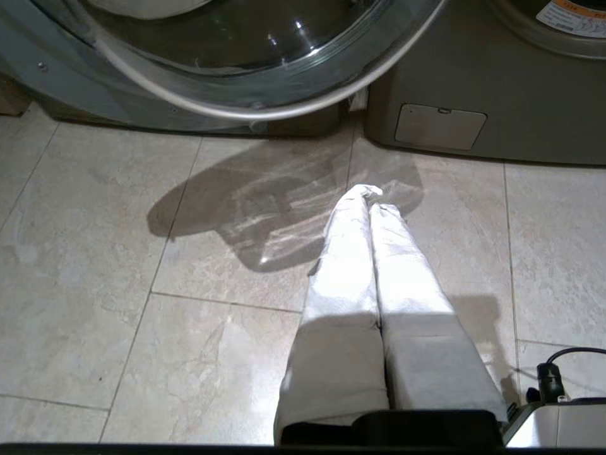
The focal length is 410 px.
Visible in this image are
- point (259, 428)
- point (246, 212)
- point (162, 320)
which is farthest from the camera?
point (246, 212)

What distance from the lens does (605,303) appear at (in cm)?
73.7

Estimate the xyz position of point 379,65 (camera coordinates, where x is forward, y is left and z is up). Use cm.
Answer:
(39.5, -7.3, 15.6)

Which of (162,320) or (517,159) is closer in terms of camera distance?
(162,320)

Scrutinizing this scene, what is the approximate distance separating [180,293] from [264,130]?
1.282 feet

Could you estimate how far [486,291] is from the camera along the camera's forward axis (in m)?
0.762

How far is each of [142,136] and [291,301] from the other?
0.528 m

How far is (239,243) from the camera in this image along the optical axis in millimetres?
838

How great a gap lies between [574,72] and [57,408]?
1.030m

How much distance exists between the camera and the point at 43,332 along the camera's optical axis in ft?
2.555

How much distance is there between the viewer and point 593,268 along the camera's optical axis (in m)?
0.768

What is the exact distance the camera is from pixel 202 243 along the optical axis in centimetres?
84.3

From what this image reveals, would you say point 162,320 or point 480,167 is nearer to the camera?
point 162,320

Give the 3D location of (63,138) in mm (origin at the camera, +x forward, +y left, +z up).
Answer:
(981, 549, 205)

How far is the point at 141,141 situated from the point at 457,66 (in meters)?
0.695

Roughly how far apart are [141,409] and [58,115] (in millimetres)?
686

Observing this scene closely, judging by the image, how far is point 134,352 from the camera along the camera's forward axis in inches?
29.56

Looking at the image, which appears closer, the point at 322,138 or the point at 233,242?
the point at 233,242

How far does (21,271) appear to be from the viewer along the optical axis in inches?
32.97

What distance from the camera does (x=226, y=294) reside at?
31.18 inches

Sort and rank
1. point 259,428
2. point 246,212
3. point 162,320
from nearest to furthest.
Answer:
point 259,428
point 162,320
point 246,212

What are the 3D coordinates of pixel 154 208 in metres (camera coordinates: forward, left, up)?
(0.886, 0.310, 0.040)

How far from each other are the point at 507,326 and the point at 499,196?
28.1 centimetres
